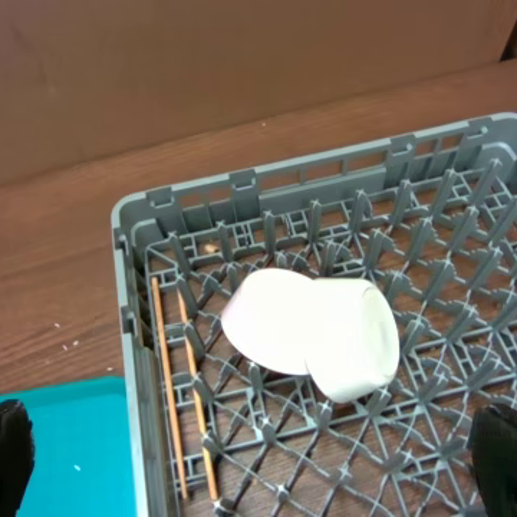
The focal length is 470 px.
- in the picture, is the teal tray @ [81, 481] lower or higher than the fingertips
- Lower
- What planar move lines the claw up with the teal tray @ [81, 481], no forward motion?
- Left by 17 centimetres; down by 32 centimetres
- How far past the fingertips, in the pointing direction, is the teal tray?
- About 25 centimetres
